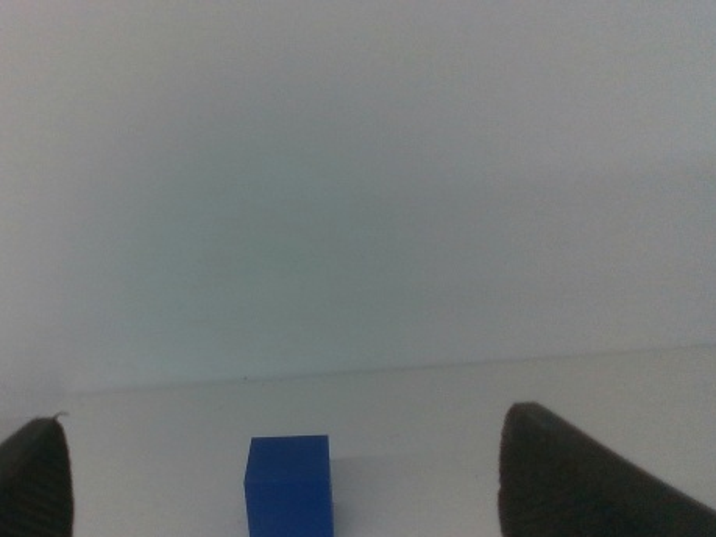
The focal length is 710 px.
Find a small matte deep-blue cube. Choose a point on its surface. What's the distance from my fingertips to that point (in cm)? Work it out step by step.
Where the fingertips would meet: at (284, 465), depth ≈ 11.9 cm
Small matte deep-blue cube: at (287, 492), depth ≈ 41.3 cm
Forward = object depth - fingertip depth = 41.3 - 11.9 = 29.4 cm
Right of the fingertips ≈ 1.2 cm
Down from the fingertips ≈ 9.2 cm
Total distance = √(forward² + right² + down²) = √(29.4² + 1.2² + 9.2²) = 30.8 cm
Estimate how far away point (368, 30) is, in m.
0.567
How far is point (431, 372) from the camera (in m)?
0.648
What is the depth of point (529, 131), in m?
0.592
